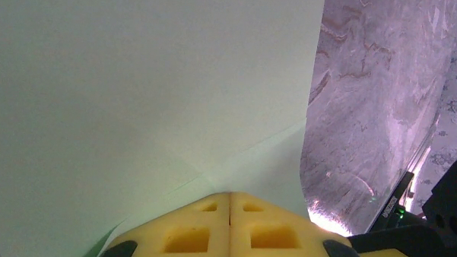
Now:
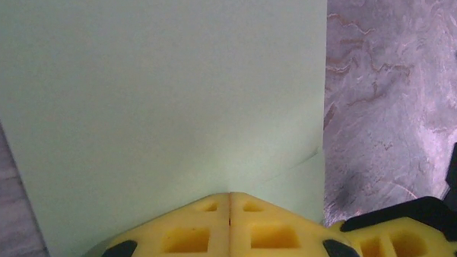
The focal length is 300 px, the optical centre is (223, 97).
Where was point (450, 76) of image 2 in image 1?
[418, 71]
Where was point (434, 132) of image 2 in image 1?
[399, 123]
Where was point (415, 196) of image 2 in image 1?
[376, 182]
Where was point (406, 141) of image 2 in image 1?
[378, 126]
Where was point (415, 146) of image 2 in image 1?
[383, 133]
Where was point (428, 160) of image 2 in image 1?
[390, 149]
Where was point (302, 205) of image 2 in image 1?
[288, 172]
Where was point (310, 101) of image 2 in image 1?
[310, 62]
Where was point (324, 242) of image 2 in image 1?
on the gripper
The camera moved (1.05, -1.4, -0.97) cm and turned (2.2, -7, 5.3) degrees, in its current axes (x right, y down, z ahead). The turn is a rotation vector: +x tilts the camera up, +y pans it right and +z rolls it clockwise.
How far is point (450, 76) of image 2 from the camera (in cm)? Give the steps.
Match in image 1: (418, 71)
Lens distortion: small
Without the rotation = (418, 71) rotated by (-2.2, 7, -5.3) degrees = (471, 59)
Parallax in x = 471 - 450 = 21 px
Pixels from centre = 471 - 223 = 248 px
Depth = (focal length × move right - pixels from centre × move ahead) / parallax = (300 × 1.05 - 248 × (-0.97)) / 21 = (315 - (-240.56)) / 21 = 555.56 / 21 = 26.5 cm
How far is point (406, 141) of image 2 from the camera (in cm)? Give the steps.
Match in image 1: (378, 126)
Lens distortion: small
Without the rotation = (378, 126) rotated by (-2.2, 7, -5.3) degrees = (431, 123)
Parallax in x = 431 - 406 = 25 px
Pixels from centre = 431 - 223 = 208 px
Depth = (focal length × move right - pixels from centre × move ahead) / parallax = (300 × 1.05 - 208 × (-0.97)) / 25 = (315 - (-201.76)) / 25 = 516.76 / 25 = 20.7 cm
